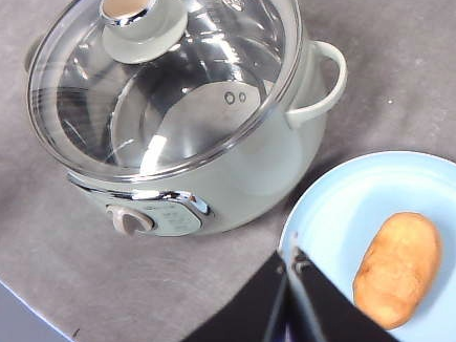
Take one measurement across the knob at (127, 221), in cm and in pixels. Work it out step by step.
Physical size ≈ 3.4 cm
Opposite edges: (110, 215), (151, 229)
Size in the image = sqrt((151 - 110)^2 + (229 - 215)^2) = 43 px
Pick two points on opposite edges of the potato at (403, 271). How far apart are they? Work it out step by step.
Physical size ≈ 5.1 cm
Opposite edges: (367, 251), (429, 286)
Size in the image = sqrt((429 - 367)^2 + (286 - 251)^2) = 71 px
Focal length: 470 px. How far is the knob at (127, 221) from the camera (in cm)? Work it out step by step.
Depth = focal length * physical size / size in the image = 470 * 3.4 / 43 = 37.2 cm
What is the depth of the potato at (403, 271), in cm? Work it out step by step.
Depth = focal length * physical size / size in the image = 470 * 5.1 / 71 = 33.8 cm
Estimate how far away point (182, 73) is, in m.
0.50
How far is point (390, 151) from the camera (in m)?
0.43
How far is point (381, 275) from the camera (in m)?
0.35
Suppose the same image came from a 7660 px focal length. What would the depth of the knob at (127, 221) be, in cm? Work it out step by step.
Depth = focal length * physical size / size in the image = 7660 * 3.4 / 43 = 605.7 cm
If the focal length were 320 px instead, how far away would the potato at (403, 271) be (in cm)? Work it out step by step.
Depth = focal length * physical size / size in the image = 320 * 5.1 / 71 = 23.0 cm
